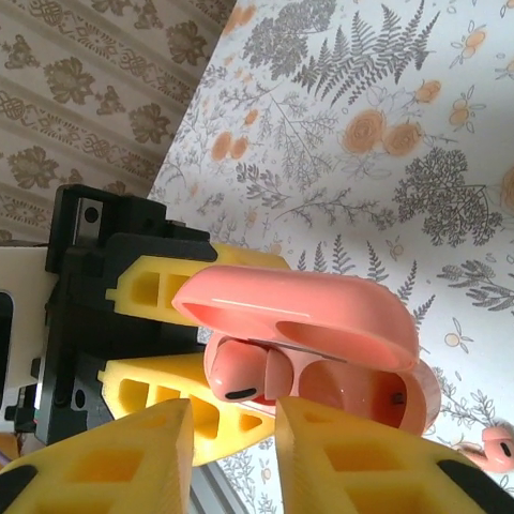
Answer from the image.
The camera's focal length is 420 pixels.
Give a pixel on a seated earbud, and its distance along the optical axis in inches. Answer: (243, 375), 4.1 inches
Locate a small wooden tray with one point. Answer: I can't see the small wooden tray here.
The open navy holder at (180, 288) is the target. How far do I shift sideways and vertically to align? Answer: I'd need a view that shows the open navy holder, and this one doesn't.
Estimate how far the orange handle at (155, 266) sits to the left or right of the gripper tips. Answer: There isn't an orange handle in this view.
